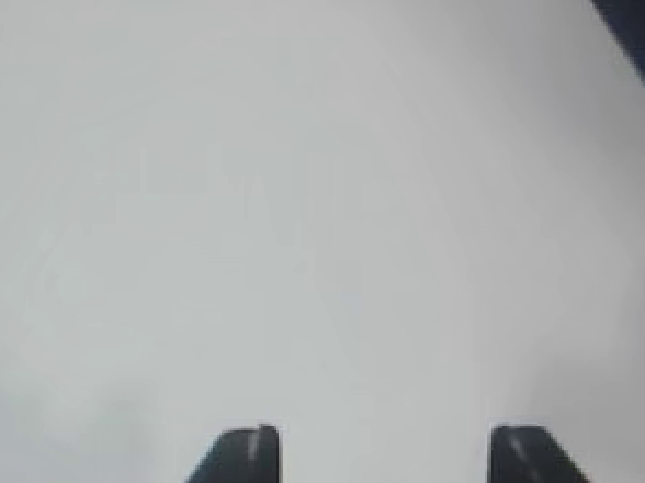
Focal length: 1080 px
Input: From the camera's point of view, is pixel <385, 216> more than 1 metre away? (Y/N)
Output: N
